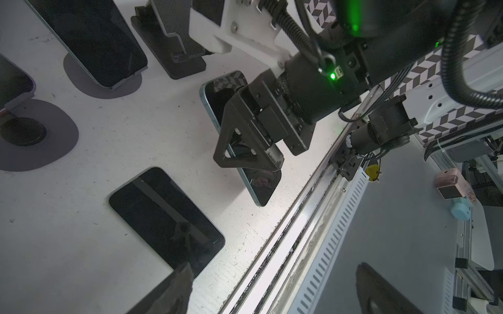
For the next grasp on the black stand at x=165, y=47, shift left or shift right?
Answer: left
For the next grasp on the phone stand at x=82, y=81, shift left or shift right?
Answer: left
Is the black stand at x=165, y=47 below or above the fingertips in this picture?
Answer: above
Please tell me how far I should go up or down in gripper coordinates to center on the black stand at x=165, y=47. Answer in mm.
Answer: 131 up
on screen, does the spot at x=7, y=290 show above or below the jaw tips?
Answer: below
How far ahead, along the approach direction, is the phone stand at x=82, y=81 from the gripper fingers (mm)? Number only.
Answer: 216
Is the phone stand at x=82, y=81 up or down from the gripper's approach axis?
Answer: up
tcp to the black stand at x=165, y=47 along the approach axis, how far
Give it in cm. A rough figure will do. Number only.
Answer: 30
